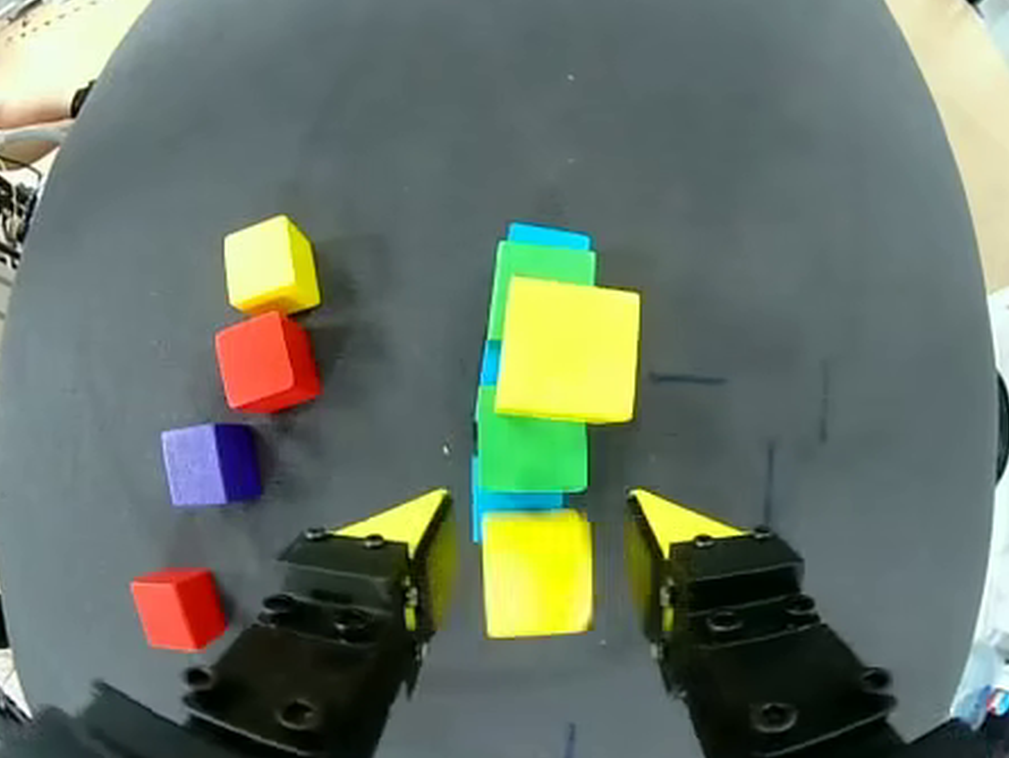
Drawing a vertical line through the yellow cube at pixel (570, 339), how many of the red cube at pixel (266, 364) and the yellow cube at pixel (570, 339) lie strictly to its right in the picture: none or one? none
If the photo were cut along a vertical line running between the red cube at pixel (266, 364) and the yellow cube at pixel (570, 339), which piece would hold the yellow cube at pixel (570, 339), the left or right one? right
